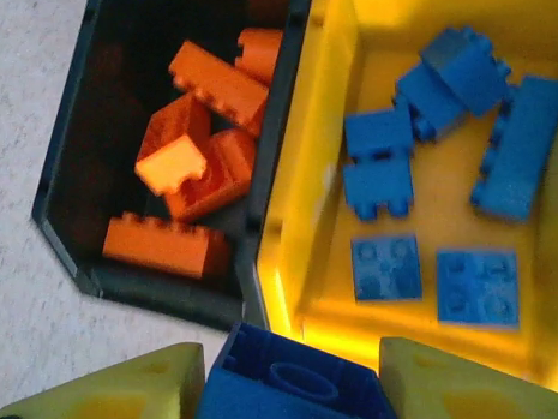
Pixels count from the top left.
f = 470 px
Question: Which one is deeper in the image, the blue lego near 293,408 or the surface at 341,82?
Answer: The more distant is the surface at 341,82.

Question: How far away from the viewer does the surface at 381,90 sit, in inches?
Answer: 10 inches from the camera.

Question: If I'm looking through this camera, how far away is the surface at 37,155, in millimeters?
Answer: Roughly 334 millimeters from the viewpoint.

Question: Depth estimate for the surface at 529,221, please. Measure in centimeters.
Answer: 22 centimeters from the camera.

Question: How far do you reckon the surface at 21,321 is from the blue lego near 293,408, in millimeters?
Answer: 309 millimeters or so.

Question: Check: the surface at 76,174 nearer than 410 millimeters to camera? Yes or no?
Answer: yes

